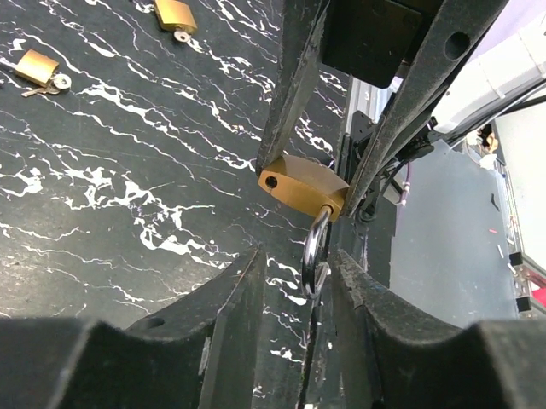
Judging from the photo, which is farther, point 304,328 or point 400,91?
point 304,328

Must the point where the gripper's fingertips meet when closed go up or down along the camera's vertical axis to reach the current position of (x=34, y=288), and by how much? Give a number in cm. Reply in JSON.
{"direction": "down", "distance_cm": 4.8}

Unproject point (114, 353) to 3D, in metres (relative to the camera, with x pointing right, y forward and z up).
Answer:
(-0.018, 0.042, -0.017)

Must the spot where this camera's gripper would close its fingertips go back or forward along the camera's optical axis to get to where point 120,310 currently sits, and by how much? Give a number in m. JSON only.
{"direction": "forward", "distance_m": 0.185}

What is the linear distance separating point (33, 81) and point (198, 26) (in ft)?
0.80

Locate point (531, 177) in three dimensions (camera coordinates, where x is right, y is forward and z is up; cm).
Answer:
(187.3, 251.3, 19.5)

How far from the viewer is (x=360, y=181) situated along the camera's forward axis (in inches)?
6.13

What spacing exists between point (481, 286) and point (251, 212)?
1.669ft

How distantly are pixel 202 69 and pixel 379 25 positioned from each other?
1.239ft

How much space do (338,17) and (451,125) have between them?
38.1cm

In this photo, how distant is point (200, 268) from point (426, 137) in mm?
350

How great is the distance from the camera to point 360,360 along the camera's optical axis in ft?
0.27

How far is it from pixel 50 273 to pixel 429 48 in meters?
0.33

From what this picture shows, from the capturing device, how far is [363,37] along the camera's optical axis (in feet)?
0.57

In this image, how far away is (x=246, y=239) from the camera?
0.43m

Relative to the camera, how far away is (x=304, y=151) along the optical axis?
0.55 m

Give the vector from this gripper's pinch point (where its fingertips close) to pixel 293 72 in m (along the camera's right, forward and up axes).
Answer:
(-0.001, 0.000, 0.073)

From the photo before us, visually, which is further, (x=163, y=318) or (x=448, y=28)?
(x=448, y=28)

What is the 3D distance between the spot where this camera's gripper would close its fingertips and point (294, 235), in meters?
0.33

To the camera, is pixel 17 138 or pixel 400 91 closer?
pixel 400 91

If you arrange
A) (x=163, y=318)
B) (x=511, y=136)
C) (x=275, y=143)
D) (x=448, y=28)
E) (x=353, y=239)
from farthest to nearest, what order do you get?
(x=511, y=136)
(x=353, y=239)
(x=275, y=143)
(x=448, y=28)
(x=163, y=318)

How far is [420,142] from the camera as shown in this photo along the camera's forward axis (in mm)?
503

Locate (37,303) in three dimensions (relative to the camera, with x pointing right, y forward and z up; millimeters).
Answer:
(-186, 304, -79)

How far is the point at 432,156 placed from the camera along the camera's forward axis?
772 mm

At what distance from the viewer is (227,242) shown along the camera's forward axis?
419mm

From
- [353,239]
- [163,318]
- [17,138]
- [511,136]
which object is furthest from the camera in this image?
[511,136]

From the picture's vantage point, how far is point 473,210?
2.562ft
